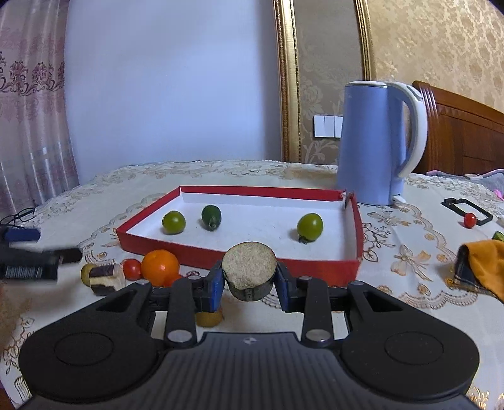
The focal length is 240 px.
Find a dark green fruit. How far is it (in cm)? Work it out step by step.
Location: (212, 217)
Edge pixels: (211, 204), (211, 231)
Size in pixels = 231 - 204 = 27 px
True size: about 4.0 cm
Depth = focal length * true size / size in pixels = 240 * 4.0 / 27 = 35.6 cm
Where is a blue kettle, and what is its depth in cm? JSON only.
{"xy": [375, 142], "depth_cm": 36.4}
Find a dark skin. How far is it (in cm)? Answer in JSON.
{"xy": [249, 271], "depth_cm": 12.5}
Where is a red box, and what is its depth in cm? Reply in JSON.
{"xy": [204, 256], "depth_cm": 25.4}
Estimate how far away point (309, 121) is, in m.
0.888
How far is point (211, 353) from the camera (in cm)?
5.0
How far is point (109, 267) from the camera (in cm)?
21.8
